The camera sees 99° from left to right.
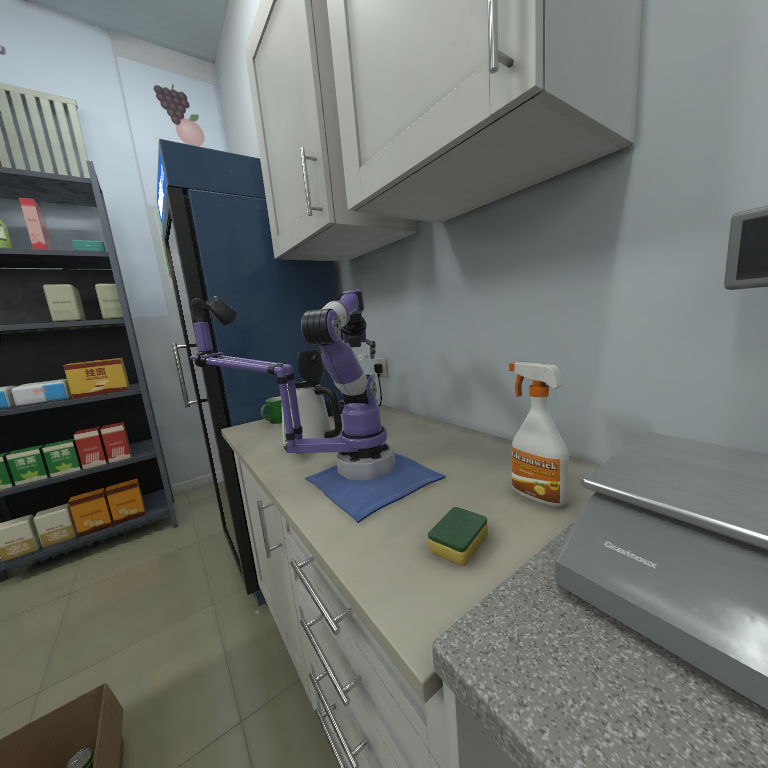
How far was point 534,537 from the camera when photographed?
0.535 metres

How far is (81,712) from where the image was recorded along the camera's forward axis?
986 millimetres

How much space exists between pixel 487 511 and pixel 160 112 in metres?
3.383

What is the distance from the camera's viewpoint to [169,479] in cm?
255.2

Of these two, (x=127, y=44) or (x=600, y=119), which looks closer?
(x=600, y=119)

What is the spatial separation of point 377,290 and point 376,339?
20.5 centimetres

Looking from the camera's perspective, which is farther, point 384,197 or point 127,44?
point 127,44

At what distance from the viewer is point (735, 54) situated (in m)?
0.491

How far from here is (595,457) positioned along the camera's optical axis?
0.762 metres

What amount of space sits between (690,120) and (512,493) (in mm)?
719

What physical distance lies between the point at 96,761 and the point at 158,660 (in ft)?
1.819

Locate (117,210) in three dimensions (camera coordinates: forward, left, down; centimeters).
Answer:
(230.2, 188.7, -122.9)

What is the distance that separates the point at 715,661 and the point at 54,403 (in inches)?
104.17

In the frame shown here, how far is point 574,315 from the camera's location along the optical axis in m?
0.743

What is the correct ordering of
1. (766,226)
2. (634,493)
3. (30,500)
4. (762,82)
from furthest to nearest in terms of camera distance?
1. (30,500)
2. (762,82)
3. (766,226)
4. (634,493)

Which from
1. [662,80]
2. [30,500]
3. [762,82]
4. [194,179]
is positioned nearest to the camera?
[762,82]

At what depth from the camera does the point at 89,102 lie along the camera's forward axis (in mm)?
2164

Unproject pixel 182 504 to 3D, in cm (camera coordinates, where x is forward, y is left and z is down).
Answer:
(254.6, 157.9, 94.4)

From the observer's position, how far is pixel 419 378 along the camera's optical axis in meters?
1.227

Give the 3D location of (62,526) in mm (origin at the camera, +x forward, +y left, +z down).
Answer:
(1938, 1917, 850)

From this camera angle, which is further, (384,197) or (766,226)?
(384,197)

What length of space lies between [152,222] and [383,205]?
8.144 feet

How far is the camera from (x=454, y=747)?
0.346m
